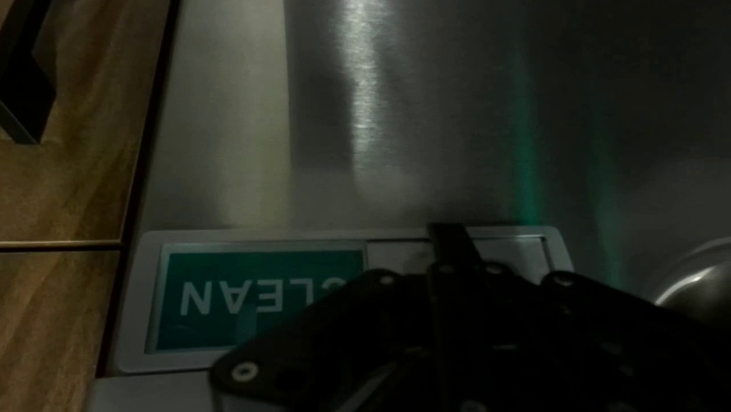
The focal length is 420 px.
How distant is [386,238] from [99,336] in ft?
0.400

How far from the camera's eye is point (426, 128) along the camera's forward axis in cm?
21.7

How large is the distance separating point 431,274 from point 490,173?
0.332ft

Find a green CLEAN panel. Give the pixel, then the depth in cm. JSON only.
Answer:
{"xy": [222, 275], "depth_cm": 16.1}

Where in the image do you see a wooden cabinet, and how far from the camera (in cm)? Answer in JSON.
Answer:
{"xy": [74, 189], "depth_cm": 19.5}

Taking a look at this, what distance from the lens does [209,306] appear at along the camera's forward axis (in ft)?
0.508

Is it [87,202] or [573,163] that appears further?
[573,163]

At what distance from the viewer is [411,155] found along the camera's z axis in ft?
0.679

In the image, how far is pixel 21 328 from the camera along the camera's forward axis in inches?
6.51

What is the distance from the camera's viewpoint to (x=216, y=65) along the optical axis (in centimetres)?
21.4

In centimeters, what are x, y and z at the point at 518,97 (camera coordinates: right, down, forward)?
(8.7, -6.2, 23.9)

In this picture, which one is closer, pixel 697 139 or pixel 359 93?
pixel 359 93

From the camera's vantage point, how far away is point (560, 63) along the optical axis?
260 mm

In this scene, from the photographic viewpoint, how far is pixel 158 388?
0.141m

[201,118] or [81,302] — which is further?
[201,118]

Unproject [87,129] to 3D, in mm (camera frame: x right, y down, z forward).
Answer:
(-139, -38, 211)

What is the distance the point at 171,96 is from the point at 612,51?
0.269 m

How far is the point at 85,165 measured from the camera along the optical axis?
0.202 metres

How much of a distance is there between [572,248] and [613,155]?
0.230ft
